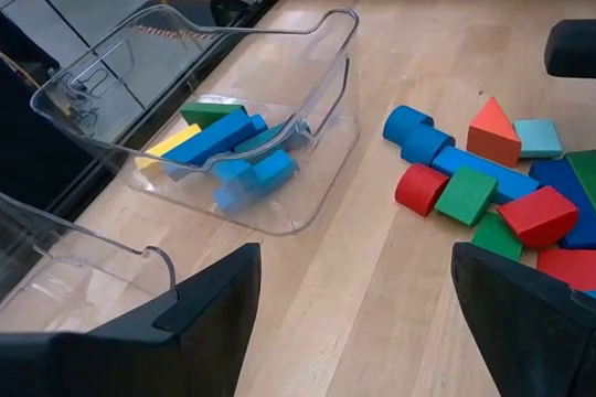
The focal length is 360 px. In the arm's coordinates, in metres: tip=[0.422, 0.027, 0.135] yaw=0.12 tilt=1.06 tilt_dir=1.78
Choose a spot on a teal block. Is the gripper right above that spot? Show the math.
Teal block: at (536, 132)
Spot straight below the gripper: (375, 379)
Gap right in the picture ≈ 0.144 m
Gap up in the picture ≈ 0.163 m
Picture right, in the arm's axes = (cos(yaw), sin(yaw)) = (cos(0.12), sin(0.12)) = (0.993, 0.120)
Picture up, in the arm's axes = (-sin(yaw), cos(yaw)) = (-0.120, 0.993)
Move = gap right · picture right + gap up · picture up = 0.144 · (0.993, 0.120) + 0.163 · (-0.120, 0.993) = (0.123, 0.179) m
Goal = tip + move = (0.422, 0.027) + (0.123, 0.179) = (0.545, 0.206) m
Length of the move = √(0.123² + 0.179²) = 0.217 m
Lined up (within 0.02 m)? 0.217 ≥ 0.02, so no
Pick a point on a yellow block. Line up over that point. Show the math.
Yellow block: at (187, 133)
Spot straight below the gripper: (375, 379)
Gap right in the picture ≈ -0.165 m
Gap up in the picture ≈ 0.232 m
Picture right, in the arm's axes = (cos(yaw), sin(yaw)) = (cos(0.12), sin(0.12)) = (0.993, 0.120)
Picture up, in the arm's axes = (-sin(yaw), cos(yaw)) = (-0.120, 0.993)
Move = gap right · picture right + gap up · picture up = -0.165 · (0.993, 0.120) + 0.232 · (-0.120, 0.993) = (-0.192, 0.211) m
Goal = tip + move = (0.422, 0.027) + (-0.192, 0.211) = (0.230, 0.238) m
Length of the move = √((-0.192)² + 0.211²) = 0.285 m
Lined up already (within 0.02 m)? 0.285 ≥ 0.02, so no
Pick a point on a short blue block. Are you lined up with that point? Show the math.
Short blue block: at (407, 117)
Spot straight below the gripper: (375, 379)
Gap right in the picture ≈ 0.050 m
Gap up in the picture ≈ 0.201 m
Picture right, in the arm's axes = (cos(yaw), sin(yaw)) = (cos(0.12), sin(0.12)) = (0.993, 0.120)
Picture up, in the arm's axes = (-sin(yaw), cos(yaw)) = (-0.120, 0.993)
Move = gap right · picture right + gap up · picture up = 0.050 · (0.993, 0.120) + 0.201 · (-0.120, 0.993) = (0.026, 0.206) m
Goal = tip + move = (0.422, 0.027) + (0.026, 0.206) = (0.448, 0.233) m
Length of the move = √(0.026² + 0.206²) = 0.208 m
Lined up (within 0.02 m)? 0.208 ≥ 0.02, so no
